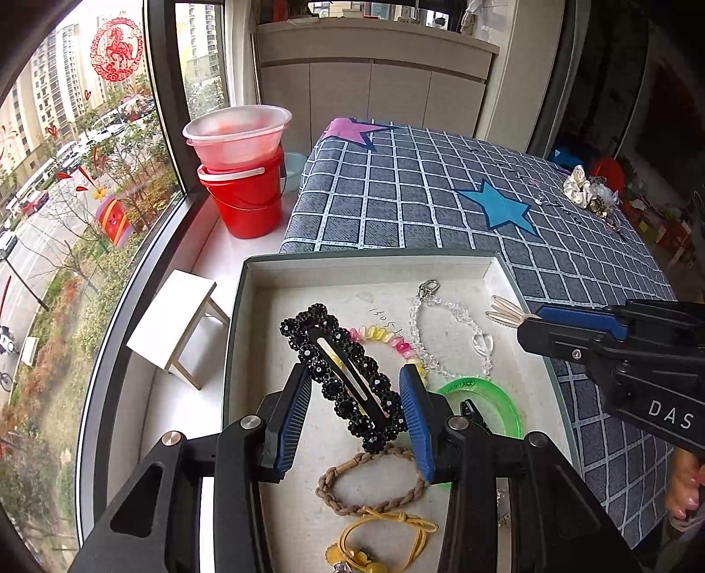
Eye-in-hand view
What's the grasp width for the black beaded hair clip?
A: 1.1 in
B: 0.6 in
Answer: A
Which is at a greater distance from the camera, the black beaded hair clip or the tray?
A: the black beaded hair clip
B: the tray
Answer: B
